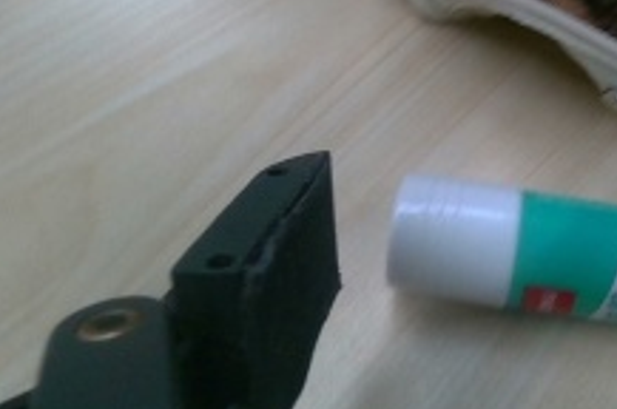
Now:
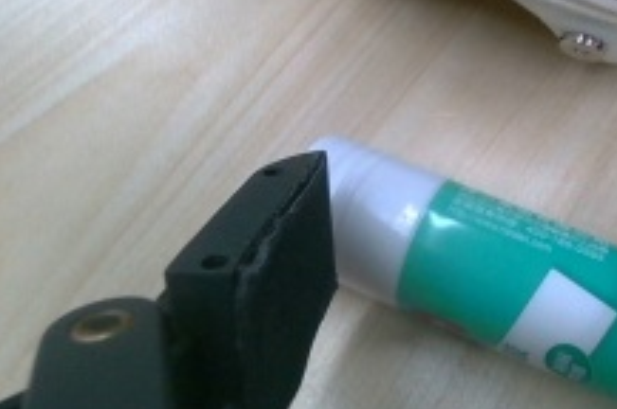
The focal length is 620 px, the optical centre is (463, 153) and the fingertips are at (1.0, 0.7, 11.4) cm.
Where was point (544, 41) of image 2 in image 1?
[588, 92]
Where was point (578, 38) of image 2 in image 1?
out of view
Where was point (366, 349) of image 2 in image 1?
[405, 336]
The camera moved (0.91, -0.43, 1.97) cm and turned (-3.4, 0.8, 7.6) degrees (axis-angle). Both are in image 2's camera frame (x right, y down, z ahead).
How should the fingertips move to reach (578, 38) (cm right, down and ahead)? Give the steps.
In image 1: out of view, so can't triangulate
Depth ≈ 13.1 cm
Right of the camera = (x - centre x) × depth / focal length = (578 - 463) × 13.1 / 620 = 2.4 cm
Down from the camera = (y - centre y) × depth / focal length = (38 - 153) × 13.1 / 620 = -2.4 cm
From the fingertips = (right, down, depth) - fingertips = (2.4, -2.4, 13.1) - (1.0, 0.7, 11.4) = (1.4, -3.1, 1.7) cm
Between the fingers? no
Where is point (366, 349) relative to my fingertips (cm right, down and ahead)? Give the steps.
In image 1: (405, 336)
Lens distortion: small
Without the rotation = (405, 336) rotated by (3.4, -0.8, -7.6) degrees = (419, 303)
Shift in x = 419 - 366 = 53 px
Pixels from centre = 419 - 463 = -44 px
Depth = (focal length × move right - pixels from centre × move ahead) / shift = (620 × 0.91 - (-44) × 1.97) / 53 = (564.2 - (-86.68)) / 53 = 650.88 / 53 = 12.3 cm
Right of the camera = (x - centre x) × depth / focal length = (366 - 463) × 12.3 / 620 = -1.9 cm
Down from the camera = (y - centre y) × depth / focal length = (349 - 153) × 12.3 / 620 = 3.9 cm
From the fingertips = (right, down, depth) - fingertips = (-1.9, 3.9, 12.3) - (1.0, 0.7, 11.4) = (-2.9, 3.2, 0.9) cm
Between the fingers? no
